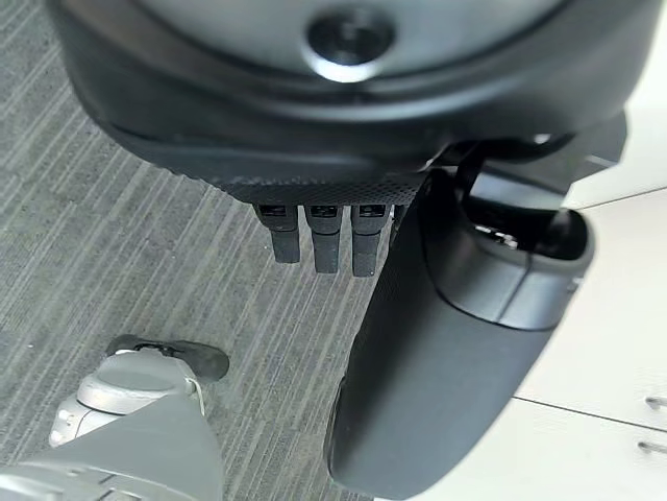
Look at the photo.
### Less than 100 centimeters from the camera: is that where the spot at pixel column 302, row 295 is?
Yes.

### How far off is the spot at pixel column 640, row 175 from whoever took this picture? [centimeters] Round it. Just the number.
51

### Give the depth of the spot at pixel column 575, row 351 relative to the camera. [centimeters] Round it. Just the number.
51

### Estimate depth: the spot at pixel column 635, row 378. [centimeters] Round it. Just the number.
43

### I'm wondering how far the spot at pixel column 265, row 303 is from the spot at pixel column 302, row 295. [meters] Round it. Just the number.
0.08

